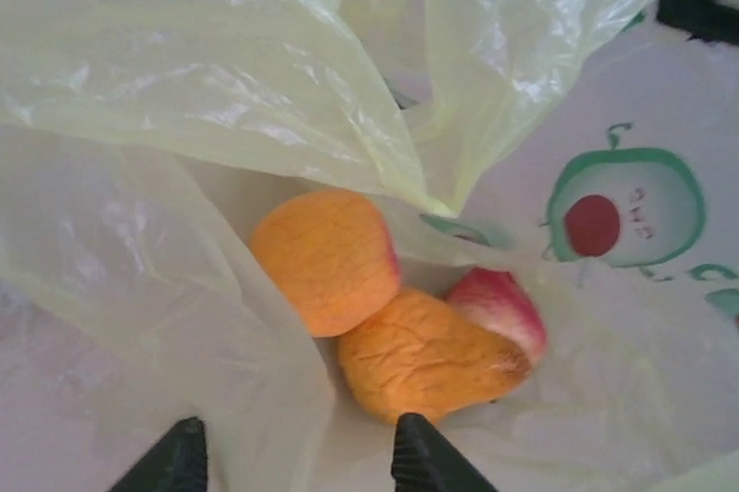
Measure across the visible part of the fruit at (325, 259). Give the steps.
Actual span ≈ 5.7 cm
Edge pixels: (280, 290), (384, 221)
Span in the image = √((384 - 280)² + (290 - 221)²) = 125 px
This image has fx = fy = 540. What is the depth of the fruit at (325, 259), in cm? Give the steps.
Depth = focal length · actual span / span in the image = 540 · 5.7 / 125 = 24.6 cm
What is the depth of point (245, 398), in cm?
24.1
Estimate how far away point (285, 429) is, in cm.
24.8
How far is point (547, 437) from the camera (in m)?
0.338
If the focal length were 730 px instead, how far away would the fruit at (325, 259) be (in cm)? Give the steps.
Depth = focal length · actual span / span in the image = 730 · 5.7 / 125 = 33.3 cm
